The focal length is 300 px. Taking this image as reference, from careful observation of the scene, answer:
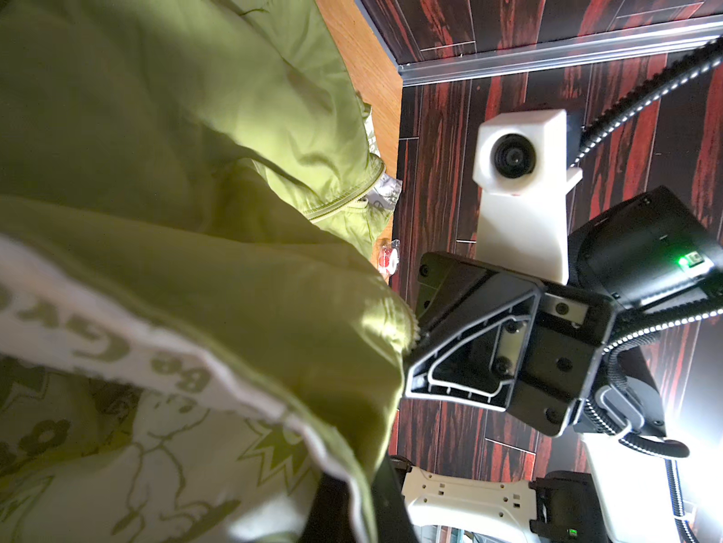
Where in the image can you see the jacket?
(143, 141)

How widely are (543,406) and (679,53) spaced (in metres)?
0.76

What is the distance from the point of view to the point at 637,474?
0.28 meters

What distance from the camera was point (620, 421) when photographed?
22.0 centimetres

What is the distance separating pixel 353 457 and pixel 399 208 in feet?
2.45

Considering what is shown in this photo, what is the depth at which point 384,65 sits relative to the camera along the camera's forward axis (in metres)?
0.60

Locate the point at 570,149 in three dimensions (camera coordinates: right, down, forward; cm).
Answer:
(9.4, -5.1, 14.0)

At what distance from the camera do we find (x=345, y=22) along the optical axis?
44.9cm

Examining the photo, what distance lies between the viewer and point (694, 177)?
1.858 feet

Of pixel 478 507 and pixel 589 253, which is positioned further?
pixel 478 507

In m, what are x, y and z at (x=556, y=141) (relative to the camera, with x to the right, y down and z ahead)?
(0.084, -0.053, 0.135)

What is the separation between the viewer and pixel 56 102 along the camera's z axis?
0.14 metres

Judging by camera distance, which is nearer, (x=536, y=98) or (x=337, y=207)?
(x=337, y=207)

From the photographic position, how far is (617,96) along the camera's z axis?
1.978 ft

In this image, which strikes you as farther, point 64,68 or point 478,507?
point 478,507

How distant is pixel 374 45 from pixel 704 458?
957 millimetres

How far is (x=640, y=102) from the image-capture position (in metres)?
0.14

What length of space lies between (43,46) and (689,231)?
0.33 meters
